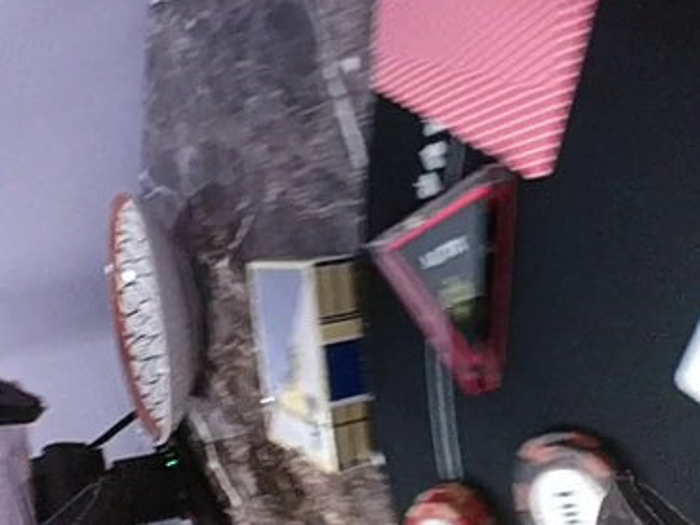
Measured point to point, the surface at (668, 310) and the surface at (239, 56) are 28.1 cm apart.
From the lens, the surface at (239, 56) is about 35.0 cm away.
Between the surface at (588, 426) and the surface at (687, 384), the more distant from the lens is the surface at (588, 426).
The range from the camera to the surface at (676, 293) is 13.9 cm.
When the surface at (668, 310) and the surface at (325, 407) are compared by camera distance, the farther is the surface at (325, 407).
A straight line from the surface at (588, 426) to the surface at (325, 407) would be 12.4 cm long.
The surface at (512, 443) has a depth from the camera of 19.4 cm.
